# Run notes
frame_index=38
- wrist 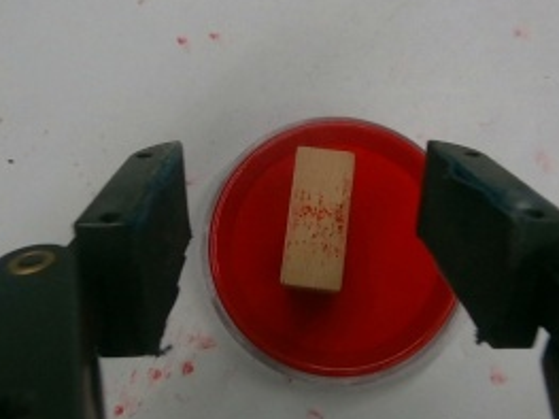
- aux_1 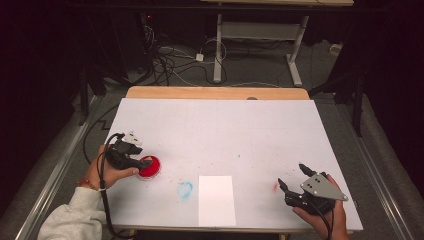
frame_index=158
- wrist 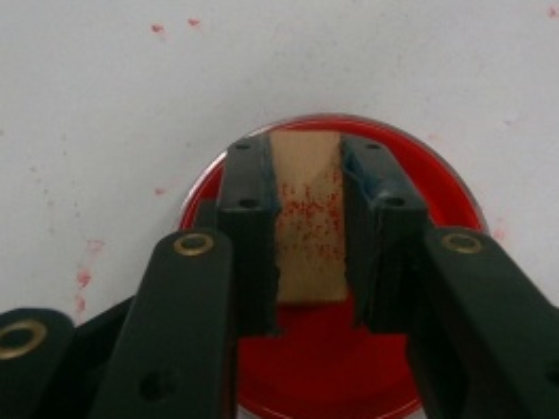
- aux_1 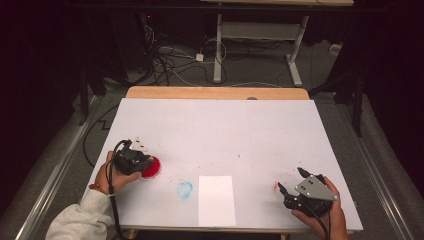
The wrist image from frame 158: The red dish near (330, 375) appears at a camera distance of 10.6 cm.
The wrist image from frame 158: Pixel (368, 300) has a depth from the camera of 8.8 cm.
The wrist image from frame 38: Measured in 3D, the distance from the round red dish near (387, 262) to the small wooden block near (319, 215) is 3.3 cm.
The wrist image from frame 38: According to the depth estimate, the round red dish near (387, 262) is 13.5 cm from the camera.
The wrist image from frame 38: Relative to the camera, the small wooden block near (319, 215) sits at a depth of 11.4 cm.
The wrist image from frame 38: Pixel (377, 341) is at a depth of 13.1 cm.
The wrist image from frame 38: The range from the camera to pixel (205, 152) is 15.9 cm.
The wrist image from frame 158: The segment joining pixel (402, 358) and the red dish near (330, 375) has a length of 1.7 cm.
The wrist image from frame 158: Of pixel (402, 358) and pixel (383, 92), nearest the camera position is pixel (402, 358).
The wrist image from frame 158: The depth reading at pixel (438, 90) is 13.4 cm.
